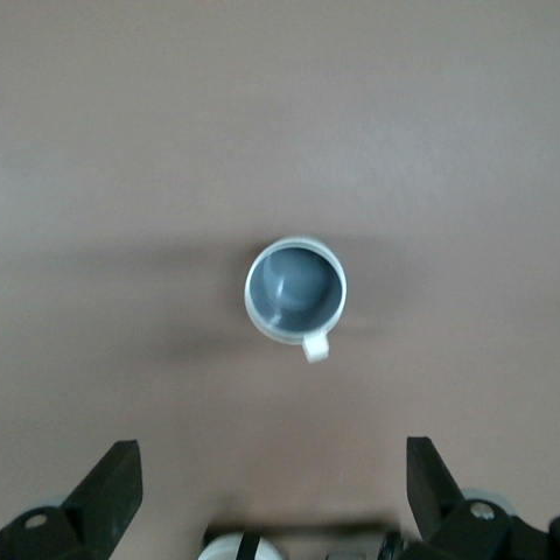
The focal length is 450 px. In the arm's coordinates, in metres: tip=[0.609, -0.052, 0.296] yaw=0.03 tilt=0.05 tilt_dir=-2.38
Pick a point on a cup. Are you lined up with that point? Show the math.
Cup: at (296, 285)
Going straight down, the gripper lands at: (301, 298)
Gap right in the picture ~ -0.005 m
Gap up in the picture ~ 0.012 m
Picture right, in the arm's axes = (cos(yaw), sin(yaw)) = (cos(0.03), sin(0.03)) = (1.000, 0.030)
Picture up, in the arm's axes = (-sin(yaw), cos(yaw)) = (-0.030, 1.000)
Move = gap right * picture right + gap up * picture up = -0.005 * (1.000, 0.030) + 0.012 * (-0.030, 1.000) = (-0.005, 0.012) m
Target = tip + move = (0.609, -0.052) + (-0.005, 0.012) = (0.604, -0.040) m
Length of the move = sqrt((-0.005)**2 + 0.012**2) = 0.013 m
Lined up (within 0.02 m)? 0.013 < 0.02, so yes
